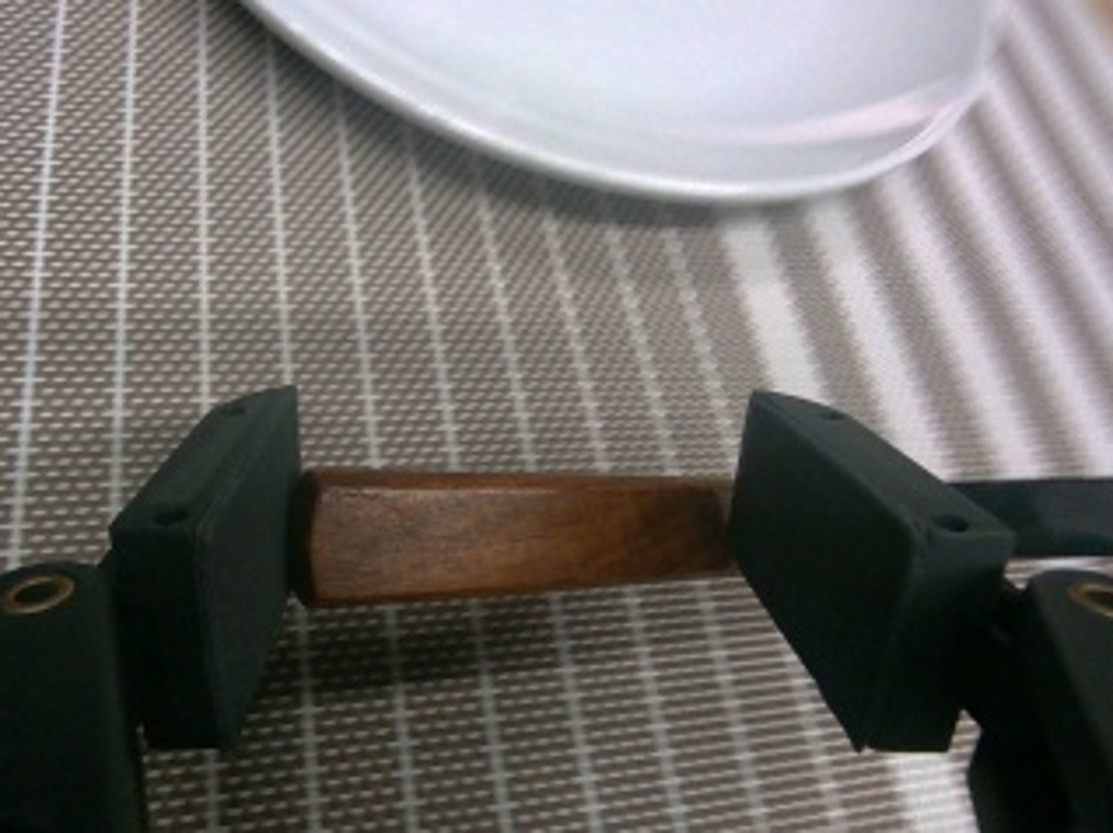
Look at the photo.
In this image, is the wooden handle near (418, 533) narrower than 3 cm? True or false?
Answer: True.
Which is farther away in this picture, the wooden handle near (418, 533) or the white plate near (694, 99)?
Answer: white plate
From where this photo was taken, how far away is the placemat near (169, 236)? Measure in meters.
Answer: 0.13
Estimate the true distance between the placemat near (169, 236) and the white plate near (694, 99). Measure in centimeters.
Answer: 11
